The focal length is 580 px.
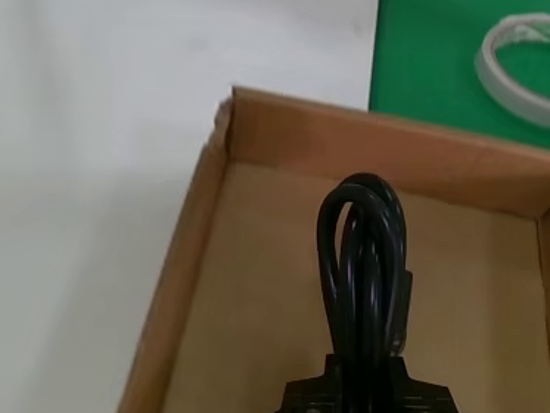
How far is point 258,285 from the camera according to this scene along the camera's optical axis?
27.4 centimetres

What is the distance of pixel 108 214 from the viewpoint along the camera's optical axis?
0.296 m

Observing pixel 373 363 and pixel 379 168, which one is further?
pixel 379 168

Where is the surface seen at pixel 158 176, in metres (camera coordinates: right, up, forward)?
(-0.060, 0.016, 0.308)

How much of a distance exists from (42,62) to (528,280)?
297 millimetres

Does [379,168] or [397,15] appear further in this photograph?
[397,15]

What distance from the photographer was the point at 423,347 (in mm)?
268

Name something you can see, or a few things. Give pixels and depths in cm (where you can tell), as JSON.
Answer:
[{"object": "tape roll", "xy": [549, 68], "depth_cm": 37.0}, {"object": "box floor", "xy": [255, 288], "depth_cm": 27.3}, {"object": "cord", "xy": [361, 238]}]

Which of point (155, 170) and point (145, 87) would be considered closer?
point (155, 170)

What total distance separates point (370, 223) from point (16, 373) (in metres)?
0.177

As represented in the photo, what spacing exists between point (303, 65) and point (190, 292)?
165 millimetres

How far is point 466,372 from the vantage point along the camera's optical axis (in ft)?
0.866

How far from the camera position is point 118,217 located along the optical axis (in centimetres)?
29.5

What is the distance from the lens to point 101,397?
0.828 feet

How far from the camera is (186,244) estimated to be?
0.247 meters

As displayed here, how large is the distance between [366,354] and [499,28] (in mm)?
298

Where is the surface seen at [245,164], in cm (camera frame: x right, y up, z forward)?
(-1.5, 2.2, 30.5)

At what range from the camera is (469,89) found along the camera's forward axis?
35.6 centimetres
